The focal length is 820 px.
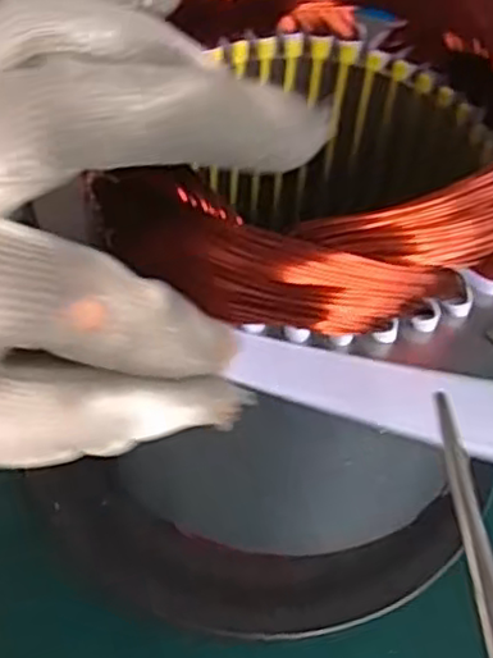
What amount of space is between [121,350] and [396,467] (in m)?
0.10

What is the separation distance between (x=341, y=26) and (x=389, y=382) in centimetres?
14.0

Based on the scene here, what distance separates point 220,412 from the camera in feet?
0.60

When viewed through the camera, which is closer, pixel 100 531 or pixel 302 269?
pixel 302 269

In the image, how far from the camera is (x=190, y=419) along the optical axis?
0.18 metres

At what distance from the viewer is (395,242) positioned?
17.9 cm

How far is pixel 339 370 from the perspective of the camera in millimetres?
193

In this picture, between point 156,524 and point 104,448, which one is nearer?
point 104,448

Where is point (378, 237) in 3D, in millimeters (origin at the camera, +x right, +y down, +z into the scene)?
(29, -20, 178)

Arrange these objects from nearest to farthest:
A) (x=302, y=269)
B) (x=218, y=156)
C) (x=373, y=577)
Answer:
1. (x=218, y=156)
2. (x=302, y=269)
3. (x=373, y=577)

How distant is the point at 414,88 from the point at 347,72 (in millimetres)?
23

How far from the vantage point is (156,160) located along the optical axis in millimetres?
161

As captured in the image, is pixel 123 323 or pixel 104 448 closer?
pixel 123 323

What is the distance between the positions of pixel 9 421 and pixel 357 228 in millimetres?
86

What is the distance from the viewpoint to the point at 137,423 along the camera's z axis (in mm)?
180

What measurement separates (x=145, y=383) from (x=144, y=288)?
2.2 centimetres

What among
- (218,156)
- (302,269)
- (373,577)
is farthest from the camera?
(373,577)

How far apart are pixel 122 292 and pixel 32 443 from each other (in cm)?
4.4

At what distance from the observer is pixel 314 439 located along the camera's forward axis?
0.686 ft

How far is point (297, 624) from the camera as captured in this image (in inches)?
11.35

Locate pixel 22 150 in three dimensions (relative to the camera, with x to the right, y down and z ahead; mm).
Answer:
(-43, -34, 155)

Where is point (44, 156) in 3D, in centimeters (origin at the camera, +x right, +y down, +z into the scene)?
(-3.9, -3.3, 15.6)

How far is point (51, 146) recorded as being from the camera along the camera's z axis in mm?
155
